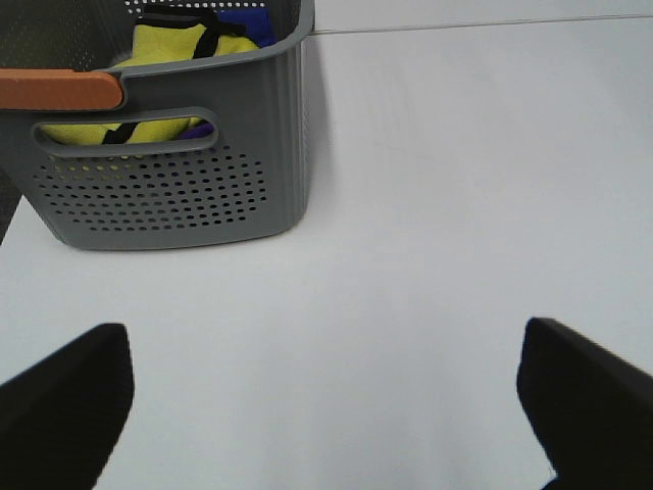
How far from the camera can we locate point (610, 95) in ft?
1.809

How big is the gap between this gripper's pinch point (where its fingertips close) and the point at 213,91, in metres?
0.222

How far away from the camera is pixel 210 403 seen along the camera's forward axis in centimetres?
34.8

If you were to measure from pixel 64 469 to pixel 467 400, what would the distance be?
301 millimetres

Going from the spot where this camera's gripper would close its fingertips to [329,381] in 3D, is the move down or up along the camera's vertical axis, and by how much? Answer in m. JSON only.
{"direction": "down", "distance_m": 0.080}

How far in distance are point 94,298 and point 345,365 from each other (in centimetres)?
20.7

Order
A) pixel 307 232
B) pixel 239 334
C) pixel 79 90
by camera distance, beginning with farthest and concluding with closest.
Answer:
1. pixel 307 232
2. pixel 239 334
3. pixel 79 90

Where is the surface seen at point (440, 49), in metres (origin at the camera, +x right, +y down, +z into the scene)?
(0.140, -0.210, 0.613)

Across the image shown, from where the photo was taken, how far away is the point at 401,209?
1.490ft

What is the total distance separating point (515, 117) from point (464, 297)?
23.4cm

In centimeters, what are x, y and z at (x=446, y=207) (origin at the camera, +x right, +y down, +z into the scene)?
(10.9, -1.3, 45.3)

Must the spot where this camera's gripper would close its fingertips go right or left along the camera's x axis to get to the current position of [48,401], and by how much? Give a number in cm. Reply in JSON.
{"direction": "left", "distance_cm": 4.7}

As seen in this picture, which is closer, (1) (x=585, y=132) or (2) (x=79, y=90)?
(2) (x=79, y=90)

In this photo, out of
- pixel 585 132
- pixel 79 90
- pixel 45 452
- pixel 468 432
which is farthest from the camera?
pixel 585 132

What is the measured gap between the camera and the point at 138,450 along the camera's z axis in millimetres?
330

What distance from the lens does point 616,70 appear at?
57.9cm

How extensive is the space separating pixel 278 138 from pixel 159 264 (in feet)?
0.528

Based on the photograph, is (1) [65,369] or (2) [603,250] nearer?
(1) [65,369]

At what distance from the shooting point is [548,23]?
64.1 centimetres

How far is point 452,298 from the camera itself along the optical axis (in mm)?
394

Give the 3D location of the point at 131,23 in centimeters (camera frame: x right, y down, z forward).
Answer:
(-22.4, -23.0, 58.8)

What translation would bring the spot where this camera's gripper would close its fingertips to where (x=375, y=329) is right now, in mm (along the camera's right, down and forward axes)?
(39, 49, 259)

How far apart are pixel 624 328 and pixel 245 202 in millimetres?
299

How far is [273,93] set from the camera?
0.312 metres

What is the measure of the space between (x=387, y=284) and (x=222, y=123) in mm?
180

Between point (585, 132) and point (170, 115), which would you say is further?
point (585, 132)

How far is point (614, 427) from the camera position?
8.7cm
